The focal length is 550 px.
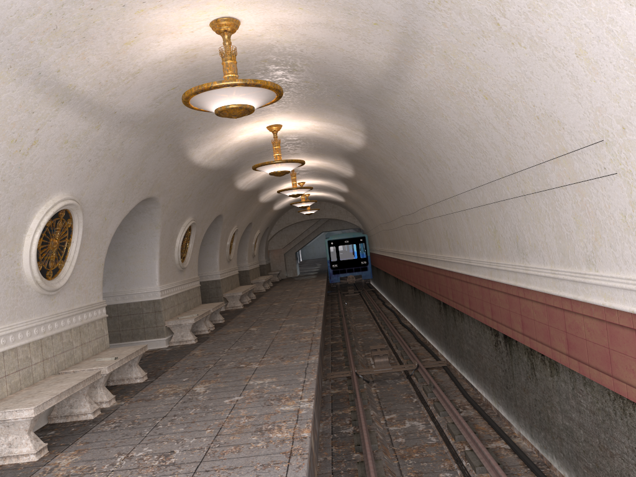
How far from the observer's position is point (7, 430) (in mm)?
5169

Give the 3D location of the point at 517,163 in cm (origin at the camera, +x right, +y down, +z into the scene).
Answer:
(190, -72, 524)

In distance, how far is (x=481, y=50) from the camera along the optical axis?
4344mm

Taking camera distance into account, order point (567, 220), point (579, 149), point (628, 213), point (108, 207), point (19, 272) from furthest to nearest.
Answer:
point (108, 207)
point (19, 272)
point (567, 220)
point (579, 149)
point (628, 213)

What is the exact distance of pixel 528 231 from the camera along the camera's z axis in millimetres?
5657

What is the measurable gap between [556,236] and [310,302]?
38.9 ft

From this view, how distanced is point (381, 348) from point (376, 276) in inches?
619

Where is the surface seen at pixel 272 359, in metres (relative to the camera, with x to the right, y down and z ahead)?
(-0.71, 1.89, 8.56)

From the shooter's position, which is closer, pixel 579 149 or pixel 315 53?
pixel 579 149

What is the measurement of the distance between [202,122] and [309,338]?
4.28m

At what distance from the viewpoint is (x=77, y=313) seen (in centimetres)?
743

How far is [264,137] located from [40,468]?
7.65m

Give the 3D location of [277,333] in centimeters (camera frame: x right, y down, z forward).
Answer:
(-83, 193, 1123)

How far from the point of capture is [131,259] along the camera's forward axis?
11.0 metres

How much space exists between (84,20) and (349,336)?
39.1ft

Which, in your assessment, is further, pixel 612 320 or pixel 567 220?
pixel 567 220

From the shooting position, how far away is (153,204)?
1014 cm

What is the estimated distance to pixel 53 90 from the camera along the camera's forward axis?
5.19 m

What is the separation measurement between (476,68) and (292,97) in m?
4.23

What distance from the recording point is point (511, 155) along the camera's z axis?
5.29 m

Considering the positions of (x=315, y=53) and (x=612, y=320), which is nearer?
(x=612, y=320)

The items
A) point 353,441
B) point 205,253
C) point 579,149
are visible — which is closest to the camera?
point 579,149

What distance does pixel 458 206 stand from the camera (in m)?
8.14
